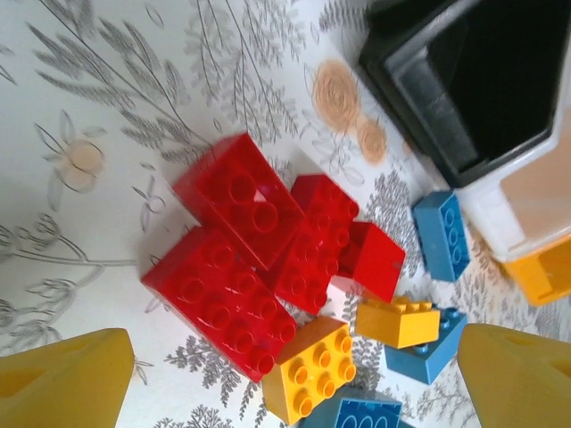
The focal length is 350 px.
Input: How far left or right of the fingertips is the red lego seen at (215, 290)? (in mm) Roughly is fine. Leave out the unit. Count left as positive.
Output: 30
Input: From the fingertips, how far forward (along the gripper axis) is the yellow lego seen at (314, 365)? (in mm) Roughly is fine. Leave out the unit.
Output: 50
Input: Does the black container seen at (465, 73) appear on the left or right relative to the tool tip?
Output: right
Input: I'd like to know the vertical offset, gripper frame, from my fingers' line to the yellow lego seen at (314, 365). (in mm) Roughly is fine. Leave out the unit. Use signs: + is up.
Output: -68
Input: How much approach distance remains between the fingertips and the black container? (in mm) Roughly is fine. Leave out the unit.
Output: 244
